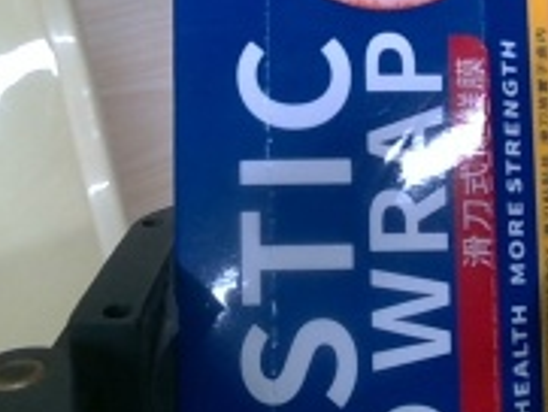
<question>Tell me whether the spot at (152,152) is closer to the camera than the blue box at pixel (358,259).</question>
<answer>no</answer>
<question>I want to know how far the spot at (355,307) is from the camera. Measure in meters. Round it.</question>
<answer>0.08 meters from the camera.</answer>
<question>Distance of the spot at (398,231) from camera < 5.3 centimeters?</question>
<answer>no</answer>
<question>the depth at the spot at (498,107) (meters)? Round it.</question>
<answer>Roughly 0.09 meters.</answer>
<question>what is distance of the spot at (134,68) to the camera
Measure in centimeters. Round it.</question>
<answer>It's roughly 35 centimeters from the lens.</answer>
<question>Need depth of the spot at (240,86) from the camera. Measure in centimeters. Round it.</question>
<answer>About 9 centimeters.</answer>
